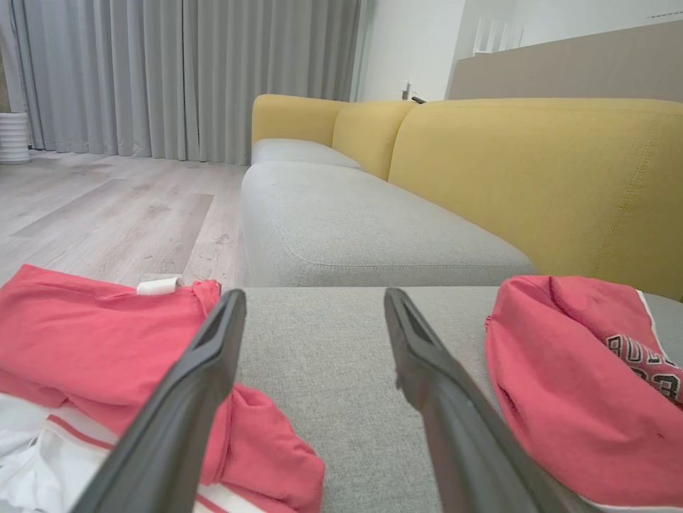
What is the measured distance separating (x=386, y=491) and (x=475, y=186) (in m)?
1.00

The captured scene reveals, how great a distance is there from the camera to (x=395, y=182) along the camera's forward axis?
1.60 meters

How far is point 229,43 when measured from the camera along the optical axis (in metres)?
3.04

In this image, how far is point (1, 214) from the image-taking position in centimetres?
141.9

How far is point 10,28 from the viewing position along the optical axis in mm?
2498

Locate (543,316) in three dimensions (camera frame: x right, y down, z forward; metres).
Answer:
(0.153, 0.046, 0.273)

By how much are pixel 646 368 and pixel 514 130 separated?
2.671 ft

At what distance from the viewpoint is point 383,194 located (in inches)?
40.56

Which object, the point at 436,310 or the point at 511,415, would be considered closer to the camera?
the point at 511,415

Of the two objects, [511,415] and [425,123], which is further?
[425,123]

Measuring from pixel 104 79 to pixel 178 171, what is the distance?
1122 millimetres

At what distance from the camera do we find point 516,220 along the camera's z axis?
890mm

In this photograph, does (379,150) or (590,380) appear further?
(379,150)

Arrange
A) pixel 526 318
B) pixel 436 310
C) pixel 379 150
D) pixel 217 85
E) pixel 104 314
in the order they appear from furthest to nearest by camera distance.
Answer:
pixel 217 85 → pixel 379 150 → pixel 436 310 → pixel 526 318 → pixel 104 314

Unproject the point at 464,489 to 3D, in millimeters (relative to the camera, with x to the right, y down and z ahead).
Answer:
(24, 46, 67)

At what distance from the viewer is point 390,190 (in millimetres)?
1142

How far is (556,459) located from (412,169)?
4.401 ft

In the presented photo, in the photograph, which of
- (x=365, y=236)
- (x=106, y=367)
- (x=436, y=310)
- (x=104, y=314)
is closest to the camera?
(x=106, y=367)

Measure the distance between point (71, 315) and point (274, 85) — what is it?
3.50 meters

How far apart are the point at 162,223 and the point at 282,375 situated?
1.58 meters

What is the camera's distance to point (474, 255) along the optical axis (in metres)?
0.70

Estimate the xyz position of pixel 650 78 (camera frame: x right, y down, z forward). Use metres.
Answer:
(0.780, -0.451, 0.920)

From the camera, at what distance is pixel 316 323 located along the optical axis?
1.091 ft
